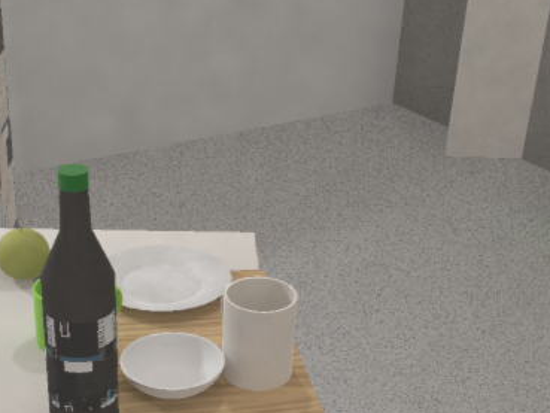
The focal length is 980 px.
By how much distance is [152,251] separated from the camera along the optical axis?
1.44 m

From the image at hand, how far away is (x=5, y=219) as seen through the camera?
278.4 centimetres

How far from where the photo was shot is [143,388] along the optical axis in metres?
1.09

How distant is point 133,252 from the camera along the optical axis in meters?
1.43

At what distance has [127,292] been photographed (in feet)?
4.39

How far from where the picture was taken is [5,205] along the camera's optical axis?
278.5 centimetres

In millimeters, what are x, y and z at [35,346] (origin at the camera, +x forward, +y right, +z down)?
(1211, -300, 175)

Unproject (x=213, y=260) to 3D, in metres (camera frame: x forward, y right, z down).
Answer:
(1.417, -0.088, 0.078)

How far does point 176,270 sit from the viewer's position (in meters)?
1.41

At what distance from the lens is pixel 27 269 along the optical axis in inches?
52.48

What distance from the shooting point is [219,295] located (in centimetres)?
131.9
